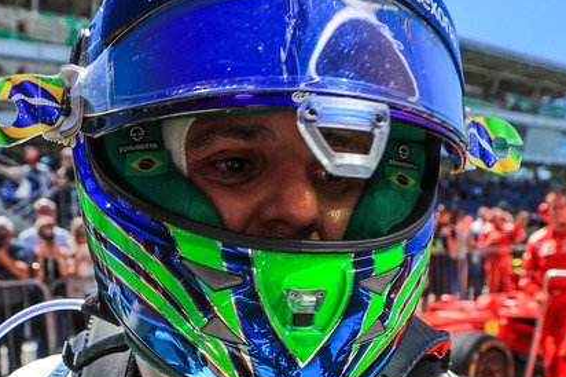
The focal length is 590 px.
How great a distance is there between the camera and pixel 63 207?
9.20 m

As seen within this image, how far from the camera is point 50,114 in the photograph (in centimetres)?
104

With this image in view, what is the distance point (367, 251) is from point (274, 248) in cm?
15

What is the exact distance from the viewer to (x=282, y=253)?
813 millimetres

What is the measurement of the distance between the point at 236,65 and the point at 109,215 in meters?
0.30

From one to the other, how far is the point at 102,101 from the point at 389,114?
0.44m

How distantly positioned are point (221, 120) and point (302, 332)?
34 centimetres

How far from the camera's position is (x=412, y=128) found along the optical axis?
1077mm

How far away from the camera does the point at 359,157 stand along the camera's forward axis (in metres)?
0.85

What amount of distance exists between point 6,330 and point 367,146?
0.77m

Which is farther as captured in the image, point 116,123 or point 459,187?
point 459,187

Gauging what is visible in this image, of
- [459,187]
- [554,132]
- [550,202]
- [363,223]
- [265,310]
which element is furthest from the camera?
[554,132]

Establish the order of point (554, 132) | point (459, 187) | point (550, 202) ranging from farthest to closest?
point (554, 132)
point (459, 187)
point (550, 202)

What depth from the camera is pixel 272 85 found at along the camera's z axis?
85cm

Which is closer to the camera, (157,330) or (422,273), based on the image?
(157,330)

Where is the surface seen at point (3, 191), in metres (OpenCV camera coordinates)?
(-5.34, 0.09, 11.47)

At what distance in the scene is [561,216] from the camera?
5.18m

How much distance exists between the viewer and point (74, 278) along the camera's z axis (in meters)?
4.99

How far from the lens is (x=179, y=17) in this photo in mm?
937

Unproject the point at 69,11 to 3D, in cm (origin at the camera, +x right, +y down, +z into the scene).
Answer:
(-1100, -898, 3191)

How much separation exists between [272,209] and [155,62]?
281mm

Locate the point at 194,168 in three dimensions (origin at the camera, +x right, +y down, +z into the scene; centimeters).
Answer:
(-14, -3, 93)

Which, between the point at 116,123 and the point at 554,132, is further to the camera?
the point at 554,132
